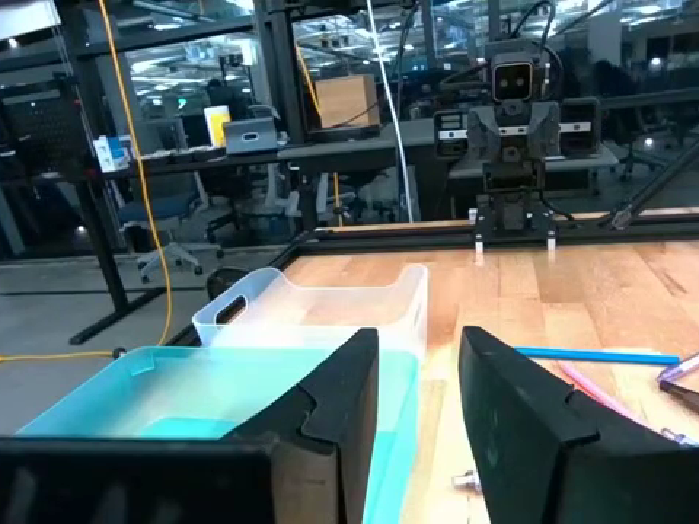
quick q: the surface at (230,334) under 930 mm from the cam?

yes

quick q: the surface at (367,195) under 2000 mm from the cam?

no

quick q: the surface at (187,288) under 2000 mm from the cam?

no

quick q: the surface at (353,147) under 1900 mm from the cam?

yes

